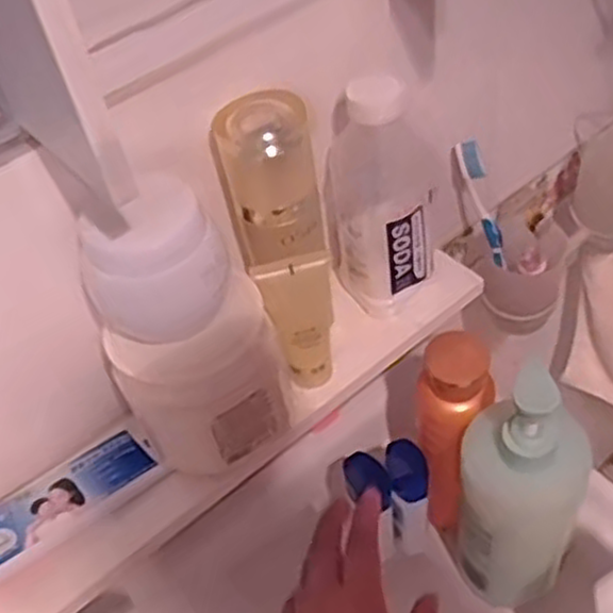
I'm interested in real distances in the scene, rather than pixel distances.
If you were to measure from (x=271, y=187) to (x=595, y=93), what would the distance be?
42.5 centimetres

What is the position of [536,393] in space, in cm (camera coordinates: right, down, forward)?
(13.9, 5.2, 48.1)

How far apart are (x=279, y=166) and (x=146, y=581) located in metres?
0.37

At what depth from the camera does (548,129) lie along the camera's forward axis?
2.365 ft

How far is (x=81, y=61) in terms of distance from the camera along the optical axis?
0.28m

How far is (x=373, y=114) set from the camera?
0.46 m

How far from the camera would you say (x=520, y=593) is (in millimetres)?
621

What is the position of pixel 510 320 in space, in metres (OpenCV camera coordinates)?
(0.181, 0.013, 0.709)

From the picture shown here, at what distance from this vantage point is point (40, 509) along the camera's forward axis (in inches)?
18.46

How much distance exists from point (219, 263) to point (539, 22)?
14.35 inches

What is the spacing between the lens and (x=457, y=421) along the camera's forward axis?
22.64 inches

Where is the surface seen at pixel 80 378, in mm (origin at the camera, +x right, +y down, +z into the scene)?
(-139, 45, 507)

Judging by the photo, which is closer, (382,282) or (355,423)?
(382,282)

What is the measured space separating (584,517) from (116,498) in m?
0.40

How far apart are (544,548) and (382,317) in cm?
21.3

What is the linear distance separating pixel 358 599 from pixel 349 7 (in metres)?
0.35

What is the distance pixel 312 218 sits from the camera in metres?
0.47

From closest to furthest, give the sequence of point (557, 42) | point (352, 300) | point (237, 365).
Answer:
1. point (237, 365)
2. point (352, 300)
3. point (557, 42)

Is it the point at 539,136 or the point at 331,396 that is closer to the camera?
the point at 331,396

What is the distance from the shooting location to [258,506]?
68.6cm

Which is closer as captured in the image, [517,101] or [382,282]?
[382,282]

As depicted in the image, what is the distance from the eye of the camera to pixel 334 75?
499 mm

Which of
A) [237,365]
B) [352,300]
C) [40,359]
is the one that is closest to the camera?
[237,365]
